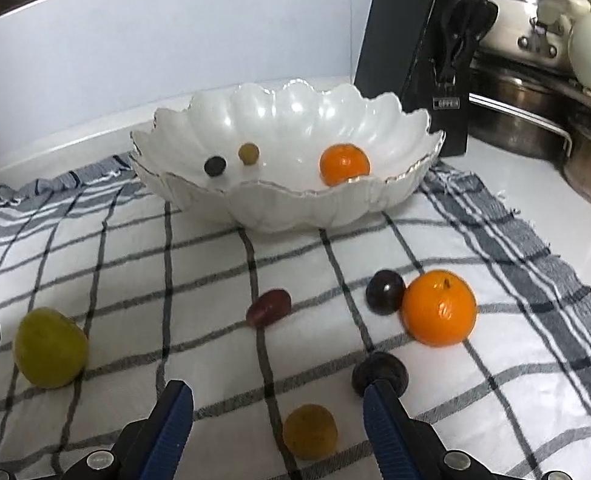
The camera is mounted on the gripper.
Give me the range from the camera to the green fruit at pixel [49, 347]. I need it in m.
0.166

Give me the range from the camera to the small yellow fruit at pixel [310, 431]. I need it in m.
0.150

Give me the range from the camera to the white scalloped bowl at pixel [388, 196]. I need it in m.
0.263

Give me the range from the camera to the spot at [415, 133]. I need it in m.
0.345

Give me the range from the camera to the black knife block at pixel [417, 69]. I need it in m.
0.361

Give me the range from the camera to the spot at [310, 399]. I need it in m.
0.182

